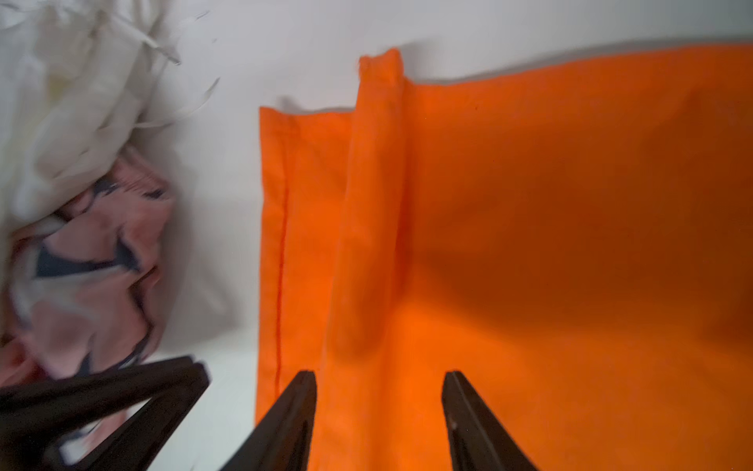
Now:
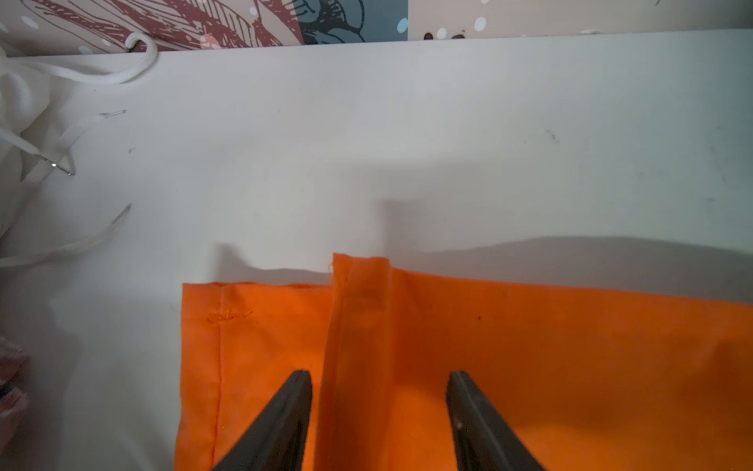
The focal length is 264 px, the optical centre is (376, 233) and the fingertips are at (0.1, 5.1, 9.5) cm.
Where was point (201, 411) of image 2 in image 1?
[275, 196]
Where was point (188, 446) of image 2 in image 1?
[268, 217]
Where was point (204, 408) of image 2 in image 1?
[277, 195]
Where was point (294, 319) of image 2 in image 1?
[337, 137]
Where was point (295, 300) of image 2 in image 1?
[337, 122]
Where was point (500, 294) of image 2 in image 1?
[494, 87]
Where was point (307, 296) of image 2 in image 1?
[346, 119]
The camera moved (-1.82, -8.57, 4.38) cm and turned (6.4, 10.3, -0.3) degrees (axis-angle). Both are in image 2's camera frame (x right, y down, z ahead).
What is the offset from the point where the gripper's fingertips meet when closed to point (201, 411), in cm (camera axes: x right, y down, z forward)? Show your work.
Same point in image 1: (275, 196)
Lens distortion: small, but non-square pixels can throw off triangulation
Depth by eye ≈ 12.5 cm
Right of the camera ≈ -8.3 cm
Down from the camera ≈ 7.9 cm
From the fingertips = (right, down, depth) − fingertips = (-8.3, 7.9, 12.5) − (0.1, 5.1, 9.5) = (-8.4, 2.8, 3.0) cm
Between the fingers? no
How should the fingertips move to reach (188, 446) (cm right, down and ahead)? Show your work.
Same point in image 1: (268, 217)
Lens distortion: small, but non-square pixels can throw off triangulation
Depth by eye ≈ 12.1 cm
Right of the camera ≈ -8.7 cm
Down from the camera ≈ 9.1 cm
From the fingertips = (right, down, depth) − fingertips = (-8.7, 9.1, 12.1) − (0.1, 5.1, 9.5) = (-8.8, 4.0, 2.6) cm
Between the fingers? no
